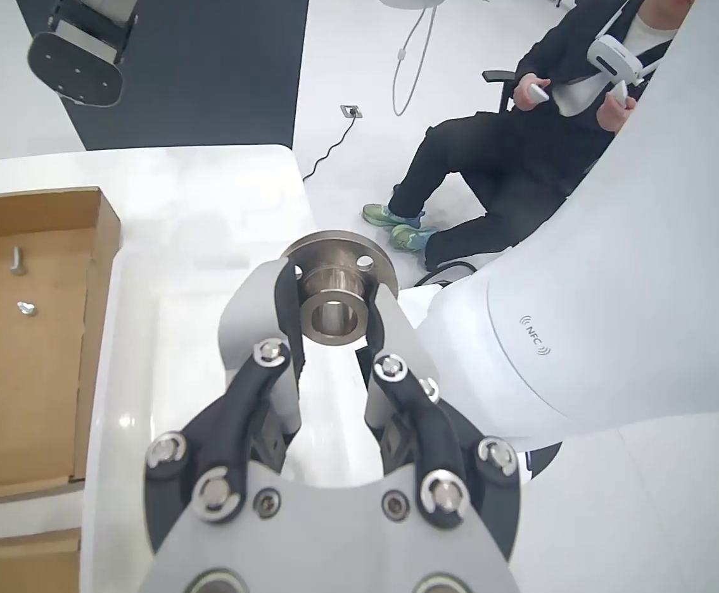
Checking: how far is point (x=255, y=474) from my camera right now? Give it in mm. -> About 62 millimetres.
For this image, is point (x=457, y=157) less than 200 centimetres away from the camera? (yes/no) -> Yes.
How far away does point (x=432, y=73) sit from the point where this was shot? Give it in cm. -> About 237.5 centimetres.
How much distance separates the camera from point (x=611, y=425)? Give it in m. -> About 0.294 metres.
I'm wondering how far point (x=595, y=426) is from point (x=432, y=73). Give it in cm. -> About 283.8 centimetres.
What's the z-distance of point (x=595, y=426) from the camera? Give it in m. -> About 0.301 metres.
